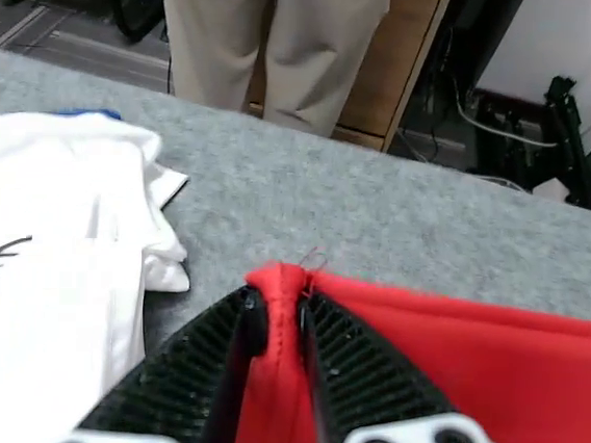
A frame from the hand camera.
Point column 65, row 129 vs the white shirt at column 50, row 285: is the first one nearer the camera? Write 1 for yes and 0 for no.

0

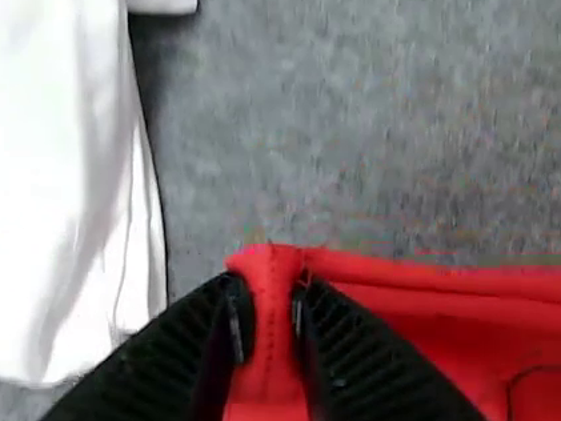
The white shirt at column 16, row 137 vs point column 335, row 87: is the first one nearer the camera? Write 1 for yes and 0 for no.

1

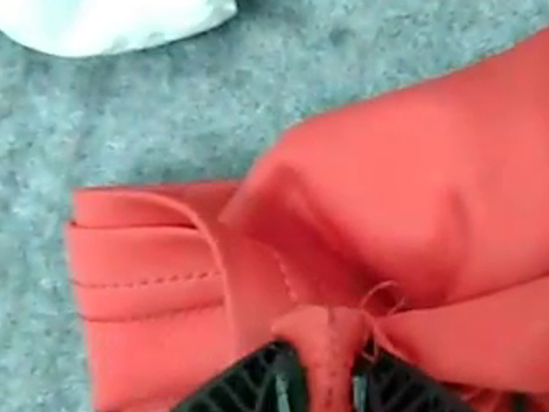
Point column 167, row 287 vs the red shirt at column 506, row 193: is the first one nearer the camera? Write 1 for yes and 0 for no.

0

